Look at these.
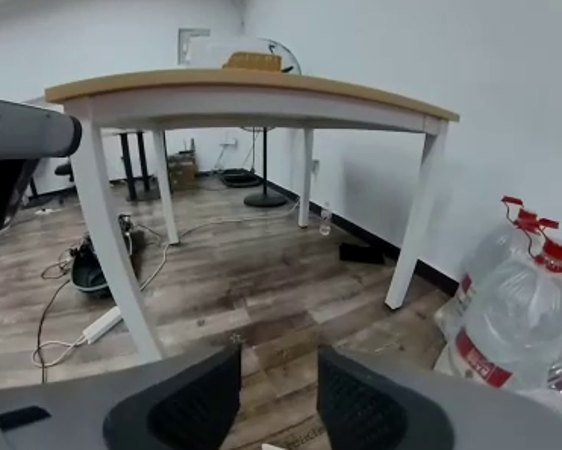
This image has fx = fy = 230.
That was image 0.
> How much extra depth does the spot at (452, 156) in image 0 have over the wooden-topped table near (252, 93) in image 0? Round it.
17 in
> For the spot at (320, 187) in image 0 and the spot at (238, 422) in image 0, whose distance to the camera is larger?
the spot at (320, 187) in image 0
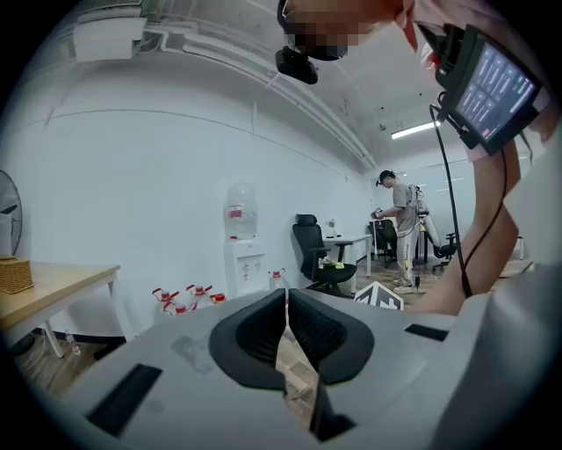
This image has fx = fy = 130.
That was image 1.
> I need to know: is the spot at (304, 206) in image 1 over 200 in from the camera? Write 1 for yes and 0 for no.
0
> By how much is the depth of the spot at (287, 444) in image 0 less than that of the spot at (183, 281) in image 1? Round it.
19 in
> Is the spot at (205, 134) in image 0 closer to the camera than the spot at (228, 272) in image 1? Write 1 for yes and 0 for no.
0
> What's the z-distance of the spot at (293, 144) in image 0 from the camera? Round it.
82 in
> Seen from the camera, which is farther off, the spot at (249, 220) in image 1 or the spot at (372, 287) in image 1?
the spot at (249, 220) in image 1
